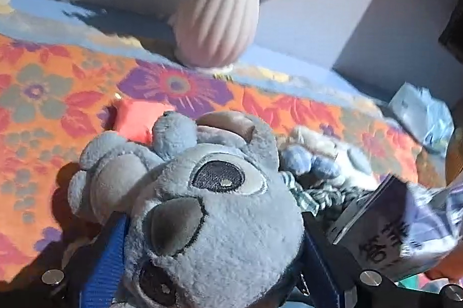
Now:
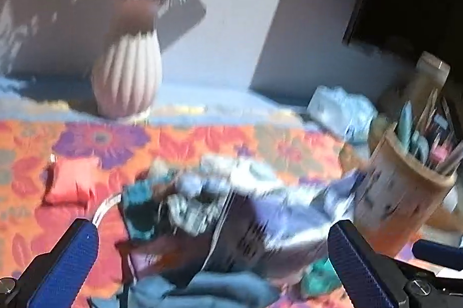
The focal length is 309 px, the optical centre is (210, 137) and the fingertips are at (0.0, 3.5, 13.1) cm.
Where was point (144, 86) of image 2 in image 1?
[237, 35]
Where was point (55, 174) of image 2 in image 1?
[120, 115]
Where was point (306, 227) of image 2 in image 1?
[433, 237]
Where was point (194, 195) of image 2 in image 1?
[302, 172]
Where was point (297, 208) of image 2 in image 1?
[425, 212]
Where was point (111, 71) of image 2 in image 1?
[203, 12]
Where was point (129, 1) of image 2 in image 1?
out of view
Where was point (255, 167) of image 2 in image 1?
[352, 153]
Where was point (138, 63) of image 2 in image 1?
[236, 9]
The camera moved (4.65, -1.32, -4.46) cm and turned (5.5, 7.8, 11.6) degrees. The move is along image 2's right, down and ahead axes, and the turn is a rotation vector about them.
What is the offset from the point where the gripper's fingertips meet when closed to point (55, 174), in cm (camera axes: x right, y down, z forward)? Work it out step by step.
Same point in image 1: (120, 115)
Lens distortion: too large to triangulate
Depth by eye ≈ 25.5 cm
Right of the camera ≈ -14.2 cm
Down from the camera ≈ 3.4 cm
From the fingertips = (right, down, depth) - fingertips = (-14.2, 3.4, 25.5) - (0.0, 3.5, 13.1) = (-14.2, -0.1, 12.4) cm
Would closing now pinch that exact spot? no
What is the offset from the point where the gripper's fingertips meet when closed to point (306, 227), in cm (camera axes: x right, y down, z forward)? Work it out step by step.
Same point in image 1: (433, 237)
Lens distortion: too large to triangulate
Depth by eye ≈ 17.4 cm
Right of the camera ≈ 5.8 cm
Down from the camera ≈ 5.5 cm
From the fingertips = (right, down, depth) - fingertips = (5.8, 5.5, 17.4) - (0.0, 3.5, 13.1) = (5.8, 2.0, 4.3) cm
Would closing now pinch that exact spot? no
